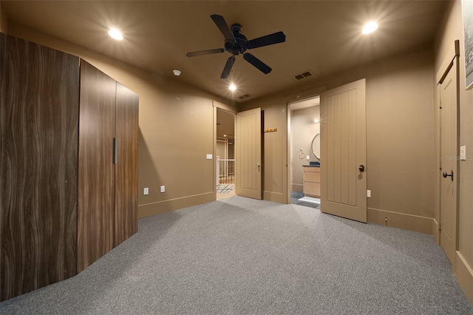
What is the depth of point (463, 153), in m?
1.397
